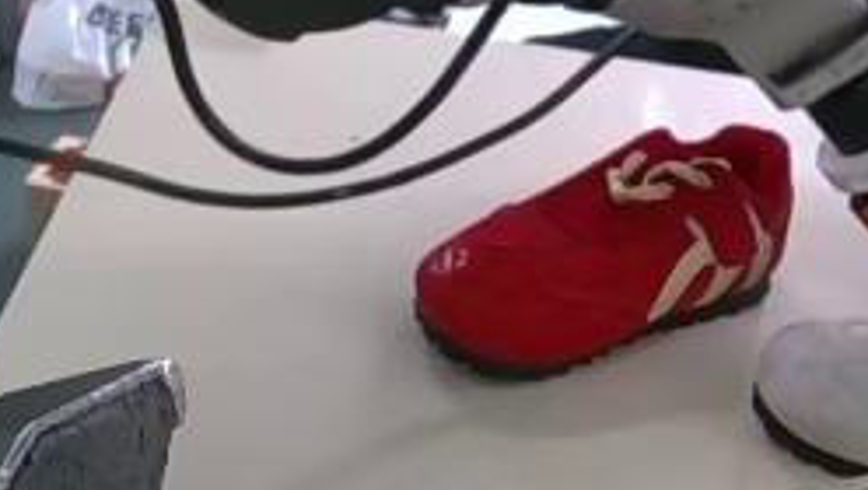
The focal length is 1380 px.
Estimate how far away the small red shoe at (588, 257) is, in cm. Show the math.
Actual size ≈ 15.4 cm
Endpoints: (418, 316), (792, 188)
Size in the image = sqrt((792 - 418)^2 + (316 - 188)^2) = 395 px
Distance = focal length * actual size / size in the image = 1380 * 15.4 / 395 = 53.8 cm
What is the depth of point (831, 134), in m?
0.467
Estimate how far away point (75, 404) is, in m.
0.087
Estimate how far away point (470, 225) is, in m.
0.524
